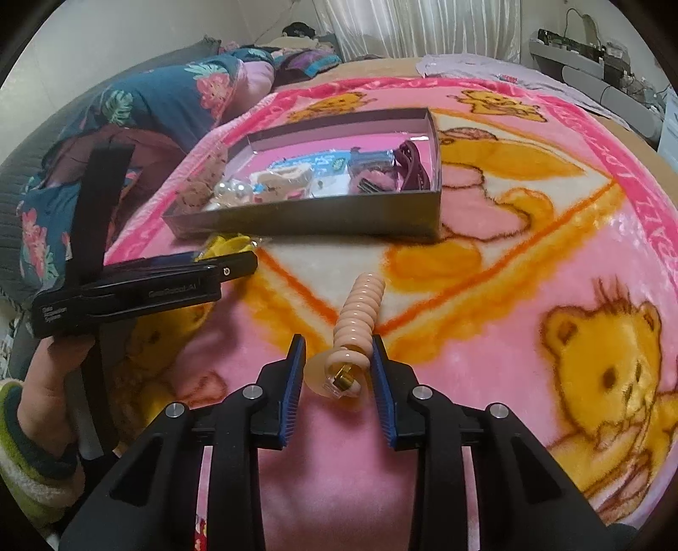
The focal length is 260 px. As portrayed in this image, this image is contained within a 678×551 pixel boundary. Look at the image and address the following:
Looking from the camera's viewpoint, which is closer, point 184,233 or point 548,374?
point 548,374

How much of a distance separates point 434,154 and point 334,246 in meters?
0.132

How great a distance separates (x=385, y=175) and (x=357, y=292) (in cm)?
11.1

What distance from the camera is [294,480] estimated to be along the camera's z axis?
0.103 metres

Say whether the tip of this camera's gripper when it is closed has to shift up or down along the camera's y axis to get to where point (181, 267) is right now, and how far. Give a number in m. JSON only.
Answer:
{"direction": "up", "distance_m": 0.043}

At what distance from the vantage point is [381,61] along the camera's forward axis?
3.425 feet

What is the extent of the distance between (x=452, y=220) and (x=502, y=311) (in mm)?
92

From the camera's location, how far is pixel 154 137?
0.433 meters

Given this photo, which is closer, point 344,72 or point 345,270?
point 345,270

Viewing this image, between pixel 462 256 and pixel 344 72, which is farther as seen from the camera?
pixel 344 72

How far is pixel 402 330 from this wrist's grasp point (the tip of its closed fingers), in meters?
0.039

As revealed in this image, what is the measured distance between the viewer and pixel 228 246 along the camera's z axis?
21.4cm

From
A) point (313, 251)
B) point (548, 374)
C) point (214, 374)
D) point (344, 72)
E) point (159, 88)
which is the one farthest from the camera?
point (344, 72)

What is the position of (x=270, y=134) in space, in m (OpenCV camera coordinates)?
(-0.111, -0.238, 0.376)

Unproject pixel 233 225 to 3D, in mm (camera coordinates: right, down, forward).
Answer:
(-98, -50, 229)

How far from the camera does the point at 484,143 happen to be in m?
0.268

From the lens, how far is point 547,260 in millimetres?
146

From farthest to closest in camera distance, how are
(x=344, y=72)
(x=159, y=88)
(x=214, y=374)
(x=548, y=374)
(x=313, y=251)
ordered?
(x=344, y=72) → (x=159, y=88) → (x=313, y=251) → (x=214, y=374) → (x=548, y=374)

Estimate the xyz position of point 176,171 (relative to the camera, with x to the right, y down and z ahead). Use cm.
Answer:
(-34.5, -23.2, 45.0)

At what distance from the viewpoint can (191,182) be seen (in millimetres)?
247

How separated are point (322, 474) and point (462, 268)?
0.153 m

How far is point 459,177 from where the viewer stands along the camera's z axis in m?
0.231

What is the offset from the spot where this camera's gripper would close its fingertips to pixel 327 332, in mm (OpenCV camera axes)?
(-6, -5, 23)

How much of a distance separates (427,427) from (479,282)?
4.69 inches

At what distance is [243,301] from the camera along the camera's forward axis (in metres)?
0.183

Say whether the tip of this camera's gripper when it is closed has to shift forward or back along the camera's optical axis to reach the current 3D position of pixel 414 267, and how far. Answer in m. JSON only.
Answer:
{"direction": "forward", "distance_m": 0.043}

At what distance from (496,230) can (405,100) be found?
0.415m
